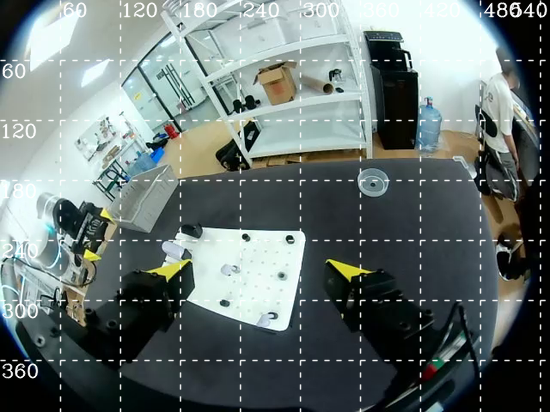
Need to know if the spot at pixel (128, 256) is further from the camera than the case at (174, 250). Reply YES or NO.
YES

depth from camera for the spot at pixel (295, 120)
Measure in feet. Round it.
6 feet

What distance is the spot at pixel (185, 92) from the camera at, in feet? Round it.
10 feet

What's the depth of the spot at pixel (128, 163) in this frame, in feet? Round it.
9 feet

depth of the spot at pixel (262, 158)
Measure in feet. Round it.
6 feet

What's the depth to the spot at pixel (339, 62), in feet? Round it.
4 feet

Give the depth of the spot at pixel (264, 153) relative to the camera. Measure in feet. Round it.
5 feet

